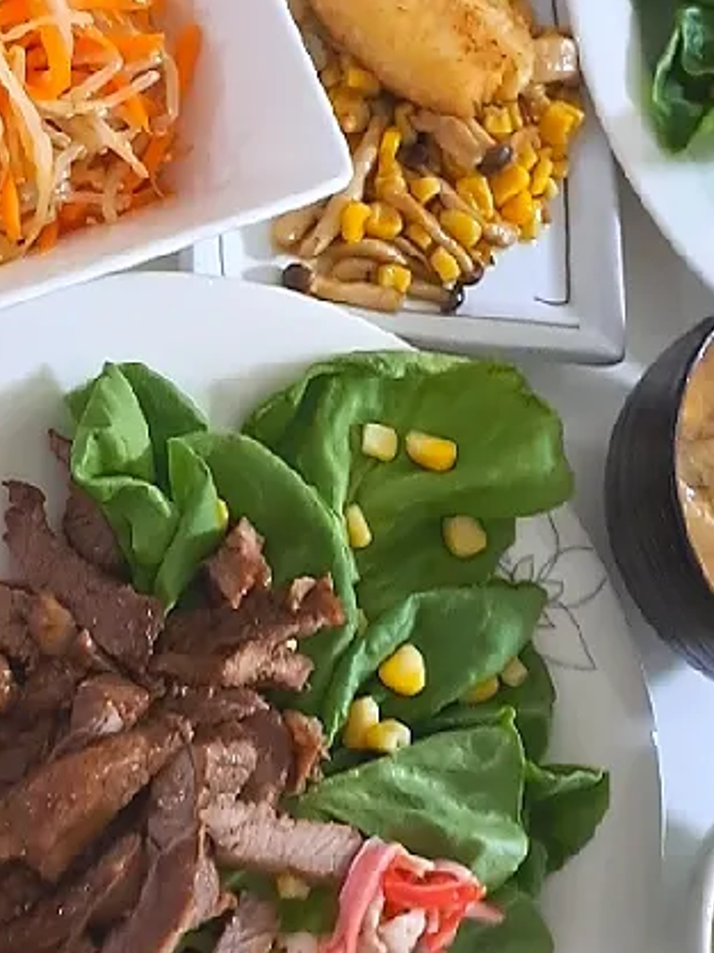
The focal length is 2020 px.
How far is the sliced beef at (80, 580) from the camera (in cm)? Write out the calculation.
Edges: (4, 510), (151, 654)
Physical span ≈ 4.7 cm
Apparent span = sqrt((151 - 4)^2 + (654 - 510)^2) = 206 px
Distance from the camera = focal length * physical span / apparent span = 2020 * 4.7 / 206 = 46.1 cm
